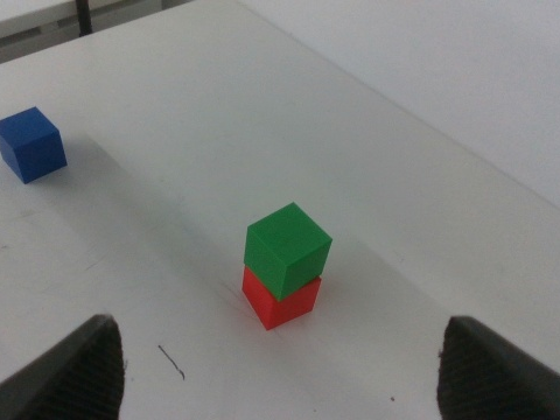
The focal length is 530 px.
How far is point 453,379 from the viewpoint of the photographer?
0.373ft

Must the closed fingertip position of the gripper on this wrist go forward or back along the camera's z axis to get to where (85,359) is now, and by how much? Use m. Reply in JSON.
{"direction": "back", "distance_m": 0.026}

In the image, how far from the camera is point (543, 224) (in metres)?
0.62

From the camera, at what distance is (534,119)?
24.37 inches

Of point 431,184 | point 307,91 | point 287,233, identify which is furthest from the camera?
point 307,91

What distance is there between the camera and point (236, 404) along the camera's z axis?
0.42 meters

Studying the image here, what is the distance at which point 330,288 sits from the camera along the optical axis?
0.52 m

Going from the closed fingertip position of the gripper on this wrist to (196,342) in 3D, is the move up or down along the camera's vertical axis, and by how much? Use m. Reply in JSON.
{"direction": "down", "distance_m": 0.083}

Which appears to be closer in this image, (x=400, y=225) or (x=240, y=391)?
(x=240, y=391)

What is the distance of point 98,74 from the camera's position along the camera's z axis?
27.71 inches

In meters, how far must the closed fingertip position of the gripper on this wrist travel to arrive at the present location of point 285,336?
0.36

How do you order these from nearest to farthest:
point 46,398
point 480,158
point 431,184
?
point 46,398 < point 431,184 < point 480,158

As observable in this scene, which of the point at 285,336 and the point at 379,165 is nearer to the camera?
the point at 285,336

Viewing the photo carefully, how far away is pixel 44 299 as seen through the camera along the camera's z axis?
462 millimetres

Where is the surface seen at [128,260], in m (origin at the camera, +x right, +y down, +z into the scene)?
(-0.146, 0.049, 0.504)

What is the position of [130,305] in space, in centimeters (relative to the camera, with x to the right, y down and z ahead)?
(-13.6, 8.6, 47.0)

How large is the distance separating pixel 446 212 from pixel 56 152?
17.20 inches

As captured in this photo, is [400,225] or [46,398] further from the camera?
[400,225]

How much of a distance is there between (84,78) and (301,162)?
0.32 metres

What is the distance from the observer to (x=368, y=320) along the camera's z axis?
49.7 centimetres

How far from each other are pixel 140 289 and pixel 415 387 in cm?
25.8

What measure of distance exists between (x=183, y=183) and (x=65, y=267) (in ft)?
0.52

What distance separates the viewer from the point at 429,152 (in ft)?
2.25

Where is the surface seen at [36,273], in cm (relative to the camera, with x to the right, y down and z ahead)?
(-22.6, 5.9, 47.9)

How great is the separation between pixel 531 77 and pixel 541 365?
57.9 centimetres

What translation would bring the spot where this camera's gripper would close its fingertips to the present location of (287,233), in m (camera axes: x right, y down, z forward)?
(0.006, -0.013, 0.307)

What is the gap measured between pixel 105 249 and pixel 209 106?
262 mm
